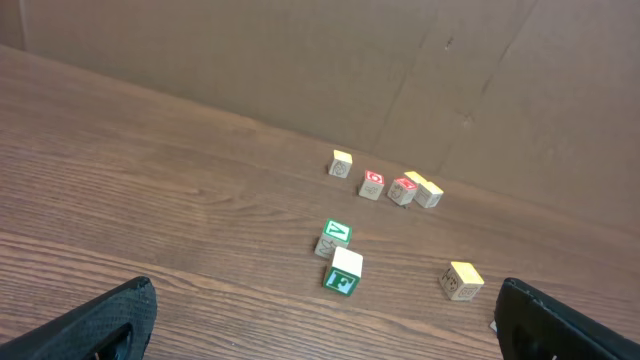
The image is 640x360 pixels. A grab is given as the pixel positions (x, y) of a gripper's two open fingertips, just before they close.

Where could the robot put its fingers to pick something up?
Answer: [[432, 278], [482, 295]]

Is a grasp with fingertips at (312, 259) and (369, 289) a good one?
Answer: Yes

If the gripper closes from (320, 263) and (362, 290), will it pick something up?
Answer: Yes

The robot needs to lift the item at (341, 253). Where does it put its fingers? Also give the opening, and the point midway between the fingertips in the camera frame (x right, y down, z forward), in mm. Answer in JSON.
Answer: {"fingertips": [[315, 267], [363, 285]], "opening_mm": 52, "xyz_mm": [19, 96, 327]}

